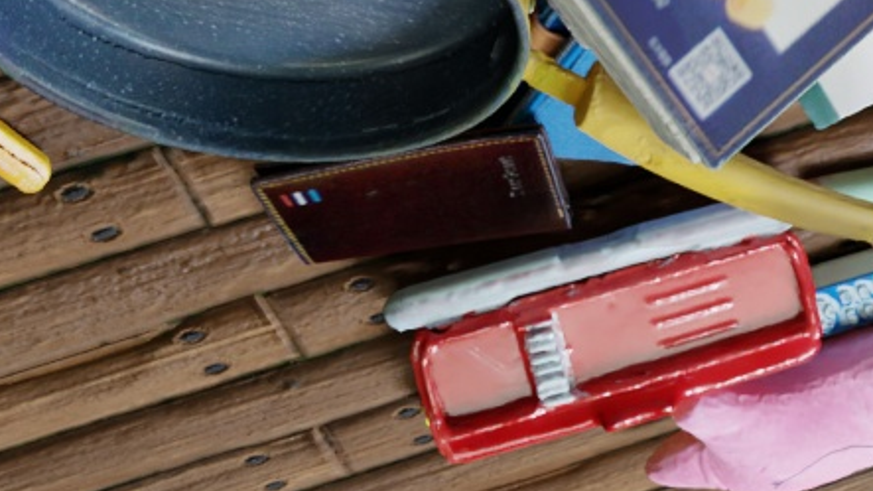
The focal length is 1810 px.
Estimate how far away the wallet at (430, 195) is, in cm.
77.2
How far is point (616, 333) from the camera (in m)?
0.83
